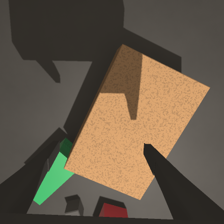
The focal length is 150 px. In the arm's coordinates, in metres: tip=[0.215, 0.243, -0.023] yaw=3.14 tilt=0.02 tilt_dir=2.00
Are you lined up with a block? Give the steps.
Block: at (55, 173)
Going straight down, the gripper lands at: (101, 130)
Gap right in the image ≈ -0.064 m
Gap up in the image ≈ -0.076 m
Image right, in the arm's axes = (cos(yaw), sin(yaw)) = (cos(3.14), sin(3.14)) = (-1.000, 0.002)
Image up, in the arm's axes = (-sin(yaw), cos(yaw)) = (-0.002, -1.000)
Move = gap right · image right + gap up · image up = -0.064 · (-1.000, 0.002) + (-0.076) · (-0.002, -1.000) = (0.064, 0.076) m
New position = tip + move = (0.215, 0.243) + (0.064, 0.076) = (0.279, 0.319) m
Distance to move = √(0.064² + 0.076²) = 0.099 m
Lined up (within 0.02 m)? 0.099 ≥ 0.02, so no
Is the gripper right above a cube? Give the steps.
Cube: at (74, 207)
Going straight down, the gripper lands at: (101, 130)
Gap right in the image ≈ -0.042 m
Gap up in the image ≈ -0.157 m
Image right, in the arm's axes = (cos(yaw), sin(yaw)) = (cos(3.14), sin(3.14)) = (-1.000, 0.002)
Image up, in the arm's axes = (-sin(yaw), cos(yaw)) = (-0.002, -1.000)
Move = gap right · image right + gap up · image up = -0.042 · (-1.000, 0.002) + (-0.157) · (-0.002, -1.000) = (0.042, 0.157) m
New position = tip + move = (0.215, 0.243) + (0.042, 0.157) = (0.257, 0.400) m
Distance to move = √(0.042² + 0.157²) = 0.163 m
Lined up (within 0.02 m)? 0.163 ≥ 0.02, so no
